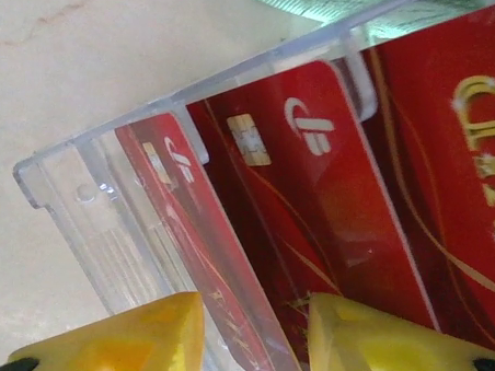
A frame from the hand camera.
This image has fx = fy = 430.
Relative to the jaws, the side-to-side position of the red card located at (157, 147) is 22 mm left.
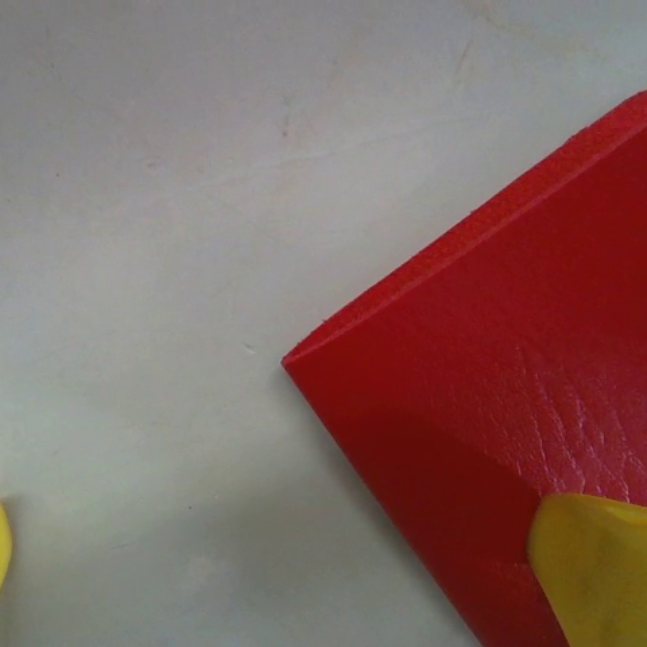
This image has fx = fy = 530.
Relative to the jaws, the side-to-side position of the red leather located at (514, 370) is 40 mm right.
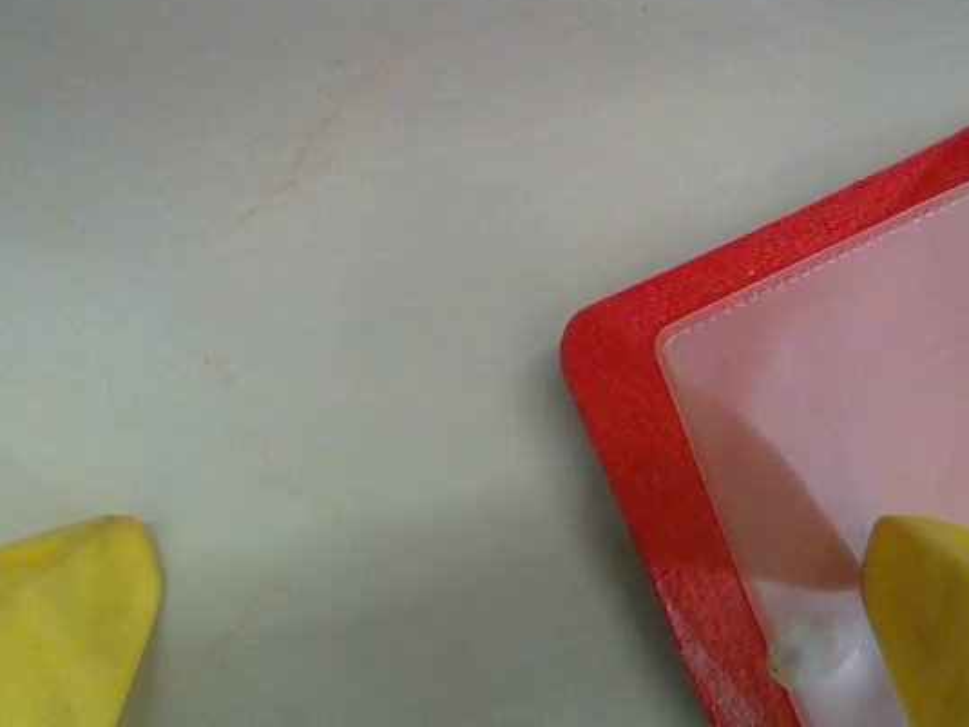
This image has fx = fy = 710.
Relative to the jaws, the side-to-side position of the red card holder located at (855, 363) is 50 mm right.
